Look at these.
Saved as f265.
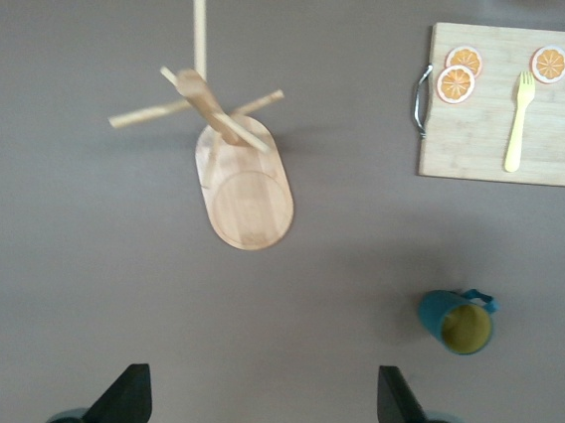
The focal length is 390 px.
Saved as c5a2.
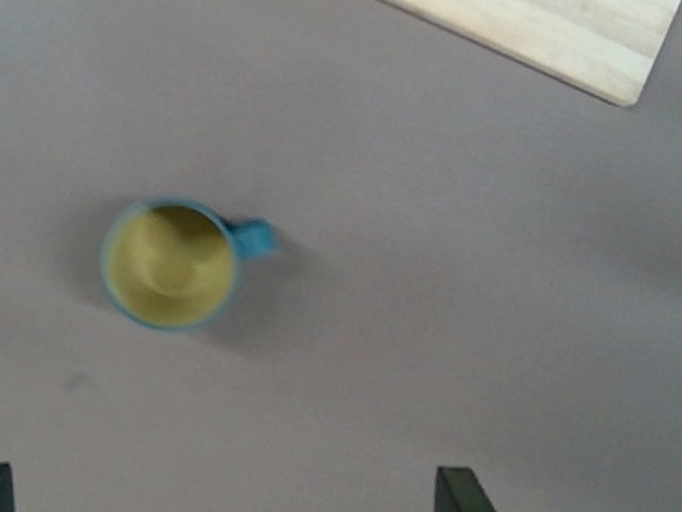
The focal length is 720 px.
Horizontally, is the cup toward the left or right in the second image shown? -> Left
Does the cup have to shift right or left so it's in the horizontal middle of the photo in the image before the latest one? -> Left
